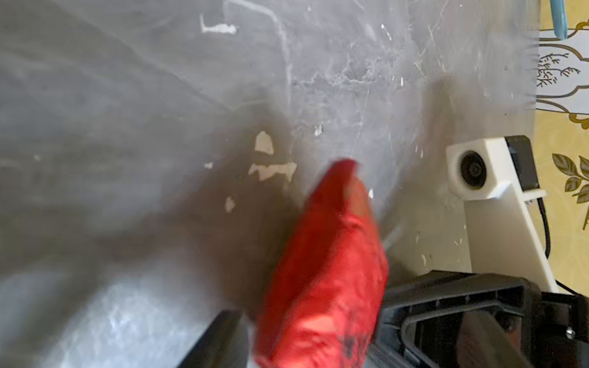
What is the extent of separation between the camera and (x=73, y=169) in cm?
9.9

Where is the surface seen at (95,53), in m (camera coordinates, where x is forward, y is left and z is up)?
(0.097, 0.044, 0.028)

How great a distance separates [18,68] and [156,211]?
0.045 metres

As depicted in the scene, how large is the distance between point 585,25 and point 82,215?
74.3 cm

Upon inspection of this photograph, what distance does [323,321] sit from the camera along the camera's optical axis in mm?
140

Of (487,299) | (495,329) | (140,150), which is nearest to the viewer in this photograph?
(495,329)

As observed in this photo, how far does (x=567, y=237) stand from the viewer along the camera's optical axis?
26.74 inches

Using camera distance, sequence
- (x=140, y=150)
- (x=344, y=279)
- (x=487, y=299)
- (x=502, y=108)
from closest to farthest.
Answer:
(x=140, y=150), (x=344, y=279), (x=487, y=299), (x=502, y=108)

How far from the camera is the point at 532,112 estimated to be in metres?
0.585

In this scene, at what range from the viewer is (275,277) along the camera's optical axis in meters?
0.153

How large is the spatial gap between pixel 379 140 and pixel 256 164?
0.287 ft

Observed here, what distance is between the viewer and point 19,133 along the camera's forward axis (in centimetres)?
9.0

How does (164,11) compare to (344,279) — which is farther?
(344,279)

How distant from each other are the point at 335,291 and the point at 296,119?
5.7 cm

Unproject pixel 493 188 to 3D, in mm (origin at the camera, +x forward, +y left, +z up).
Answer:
(230, -113, -2)

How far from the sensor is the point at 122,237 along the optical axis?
11.2cm

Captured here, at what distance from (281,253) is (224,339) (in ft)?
0.224

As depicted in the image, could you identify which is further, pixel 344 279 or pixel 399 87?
pixel 399 87

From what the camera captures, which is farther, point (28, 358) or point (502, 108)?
point (502, 108)

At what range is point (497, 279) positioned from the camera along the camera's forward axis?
20.5cm

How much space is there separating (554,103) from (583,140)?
0.070 meters

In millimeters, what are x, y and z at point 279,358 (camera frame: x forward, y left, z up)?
(135, 3, -46)

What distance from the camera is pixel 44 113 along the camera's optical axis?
9.2cm
